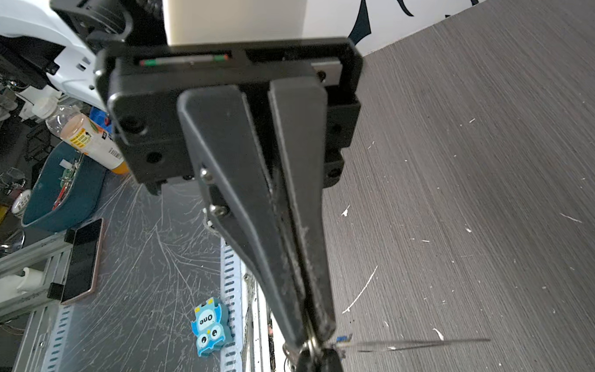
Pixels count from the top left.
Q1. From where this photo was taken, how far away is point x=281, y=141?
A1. 9.9 cm

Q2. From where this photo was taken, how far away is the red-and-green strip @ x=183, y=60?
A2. 10.9 cm

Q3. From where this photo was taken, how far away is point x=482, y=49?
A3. 51.4 cm

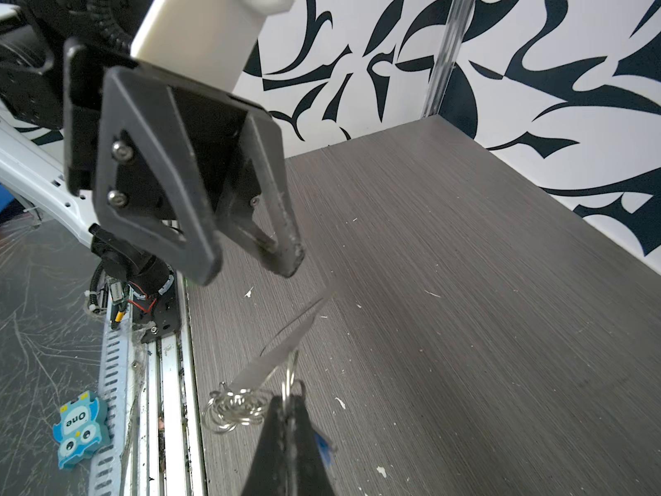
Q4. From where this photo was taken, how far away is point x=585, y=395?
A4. 39.3 cm

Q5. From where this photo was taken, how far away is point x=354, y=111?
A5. 76.3 cm

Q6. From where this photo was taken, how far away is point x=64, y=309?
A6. 39.3 cm

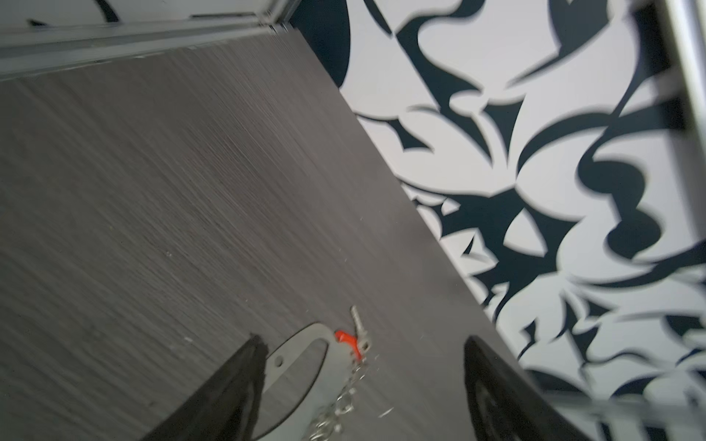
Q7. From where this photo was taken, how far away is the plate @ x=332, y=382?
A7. 26.1 cm

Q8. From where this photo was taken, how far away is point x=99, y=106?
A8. 19.5 cm

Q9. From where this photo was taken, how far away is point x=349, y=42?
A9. 43.2 cm

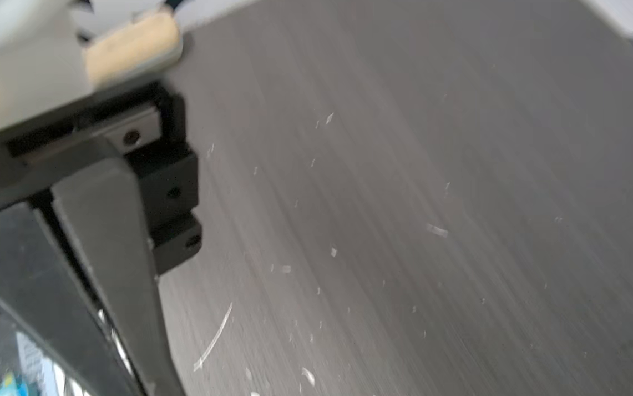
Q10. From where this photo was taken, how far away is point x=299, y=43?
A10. 59.5 cm

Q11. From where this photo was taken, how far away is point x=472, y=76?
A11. 58.8 cm

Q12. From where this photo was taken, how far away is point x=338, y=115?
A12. 54.2 cm

